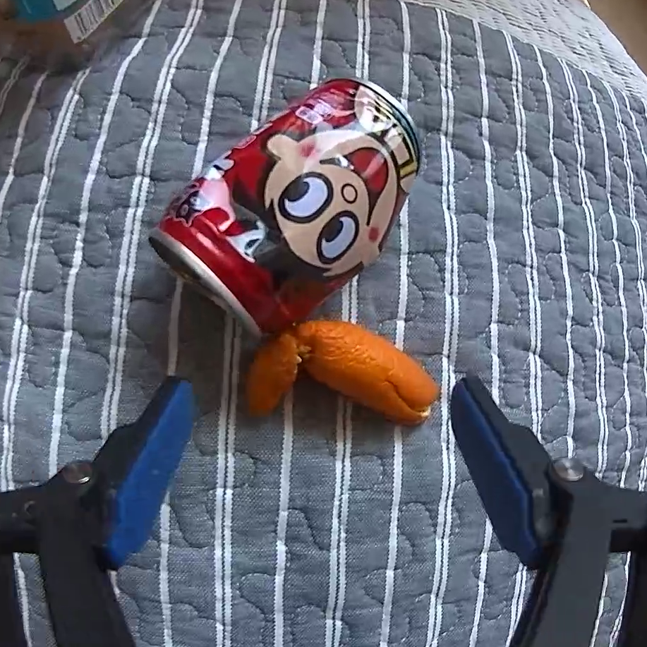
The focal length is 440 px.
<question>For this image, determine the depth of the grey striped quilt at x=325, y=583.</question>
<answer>13.2 cm</answer>
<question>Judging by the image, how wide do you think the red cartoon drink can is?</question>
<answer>5.4 cm</answer>
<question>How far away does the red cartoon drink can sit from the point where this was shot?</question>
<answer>11.8 cm</answer>
